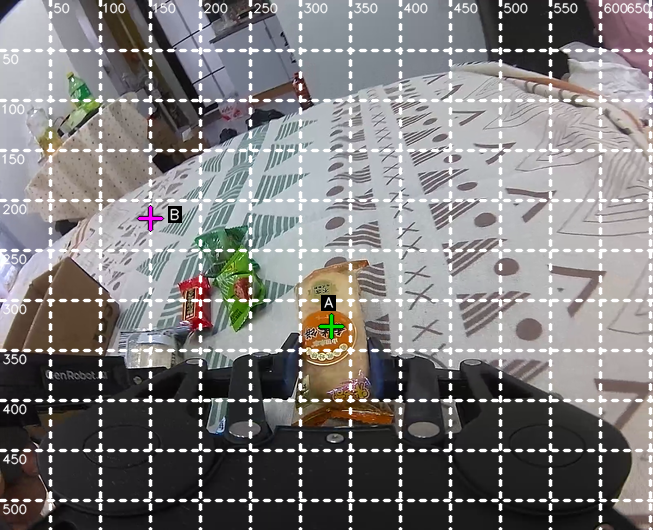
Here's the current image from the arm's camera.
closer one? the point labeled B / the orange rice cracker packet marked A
the orange rice cracker packet marked A

